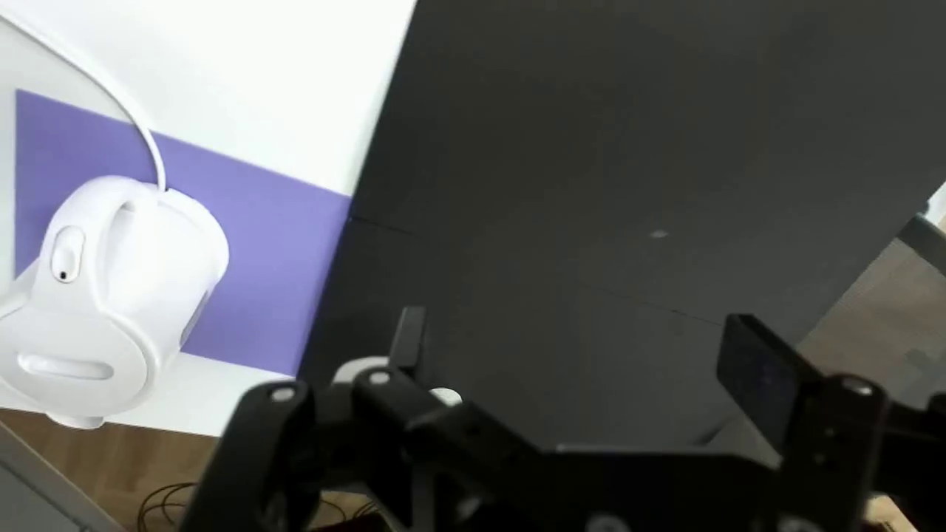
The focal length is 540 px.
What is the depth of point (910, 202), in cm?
63.1
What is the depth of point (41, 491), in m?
1.806
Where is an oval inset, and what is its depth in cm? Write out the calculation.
Location: (66, 254)
Edges: (62, 281), (71, 226)
Apparent size = √((71 − 62)² + (281 − 226)²) = 56 px
Real size ≈ 3.8 cm
Depth = focal length × real size ÷ apparent size = 540 × 3.8 ÷ 56 = 36.6 cm
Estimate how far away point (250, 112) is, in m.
0.496
